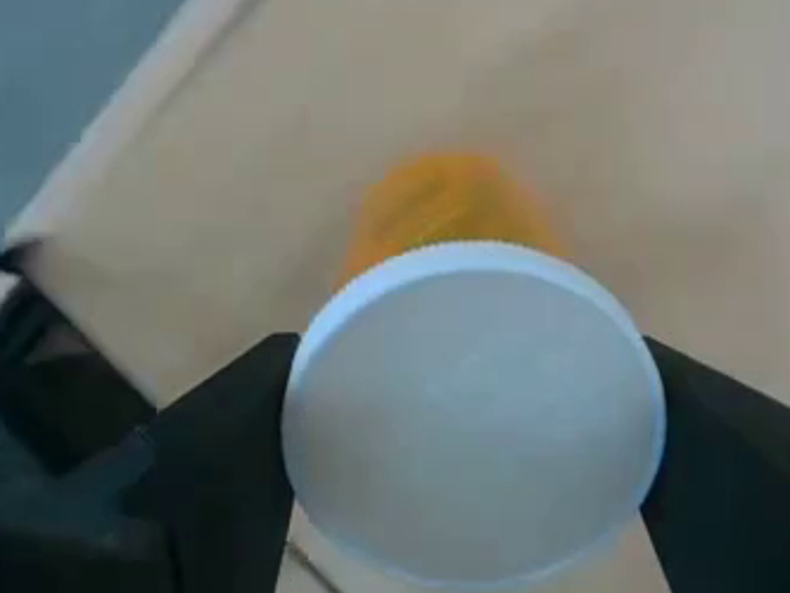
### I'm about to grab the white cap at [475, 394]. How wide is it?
about 4.3 centimetres

